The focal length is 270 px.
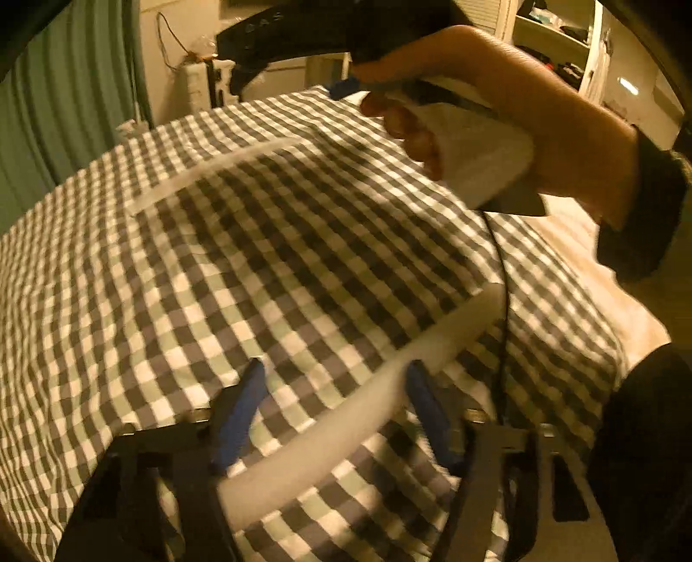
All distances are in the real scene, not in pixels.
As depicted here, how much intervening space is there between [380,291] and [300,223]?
0.212ft

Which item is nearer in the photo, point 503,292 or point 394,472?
point 394,472

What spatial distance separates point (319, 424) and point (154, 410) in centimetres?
7.2

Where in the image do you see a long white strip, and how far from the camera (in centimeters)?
(359, 402), 10.9 centimeters

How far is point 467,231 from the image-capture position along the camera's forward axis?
171 mm

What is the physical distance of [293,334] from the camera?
0.400ft

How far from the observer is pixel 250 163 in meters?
0.187

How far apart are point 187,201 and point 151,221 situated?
30 millimetres

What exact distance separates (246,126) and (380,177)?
0.154 meters

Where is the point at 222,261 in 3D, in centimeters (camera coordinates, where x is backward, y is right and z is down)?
(-13.7, -6.2, -1.9)

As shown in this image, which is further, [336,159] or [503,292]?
[336,159]

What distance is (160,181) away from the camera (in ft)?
0.545

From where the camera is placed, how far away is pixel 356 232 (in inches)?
6.27

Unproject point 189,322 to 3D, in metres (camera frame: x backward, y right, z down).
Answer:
(-0.113, -0.069, 0.013)

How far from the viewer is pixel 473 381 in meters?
0.120

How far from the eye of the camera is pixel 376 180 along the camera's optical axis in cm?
18.8

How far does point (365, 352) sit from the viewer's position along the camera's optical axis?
0.121 meters

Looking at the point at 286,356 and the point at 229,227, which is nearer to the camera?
the point at 286,356
